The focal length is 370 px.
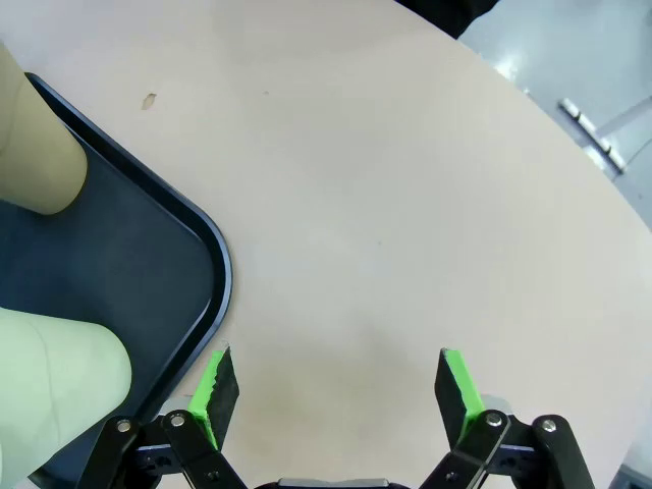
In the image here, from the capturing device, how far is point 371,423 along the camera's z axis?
0.792ft

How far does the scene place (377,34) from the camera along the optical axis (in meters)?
0.297

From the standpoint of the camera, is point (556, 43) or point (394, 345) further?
point (556, 43)

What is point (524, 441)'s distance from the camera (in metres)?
0.088

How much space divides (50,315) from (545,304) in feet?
1.301

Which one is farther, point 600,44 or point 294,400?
point 600,44

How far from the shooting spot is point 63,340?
150 millimetres

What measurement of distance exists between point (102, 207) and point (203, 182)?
0.267ft

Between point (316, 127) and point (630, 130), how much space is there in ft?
6.868

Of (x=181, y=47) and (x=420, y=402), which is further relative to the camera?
(x=181, y=47)

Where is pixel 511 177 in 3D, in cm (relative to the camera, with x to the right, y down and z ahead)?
(15.9, -6.6, 28.9)

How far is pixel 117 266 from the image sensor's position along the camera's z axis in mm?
234

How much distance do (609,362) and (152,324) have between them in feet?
1.317

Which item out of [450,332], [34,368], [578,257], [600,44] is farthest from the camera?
[600,44]

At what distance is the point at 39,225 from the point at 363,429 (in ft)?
0.962

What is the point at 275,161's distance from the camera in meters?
0.263

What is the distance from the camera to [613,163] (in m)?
1.379

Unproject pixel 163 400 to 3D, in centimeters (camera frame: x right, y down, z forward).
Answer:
(-11.2, 10.0, 22.1)

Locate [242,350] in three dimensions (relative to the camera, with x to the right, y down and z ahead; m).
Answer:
(-0.058, 0.065, 0.239)

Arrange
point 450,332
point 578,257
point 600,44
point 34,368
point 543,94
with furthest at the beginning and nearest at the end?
point 600,44, point 543,94, point 578,257, point 450,332, point 34,368

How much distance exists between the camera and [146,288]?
0.770ft

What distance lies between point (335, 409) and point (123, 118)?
10.87 inches

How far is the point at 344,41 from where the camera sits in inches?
11.46
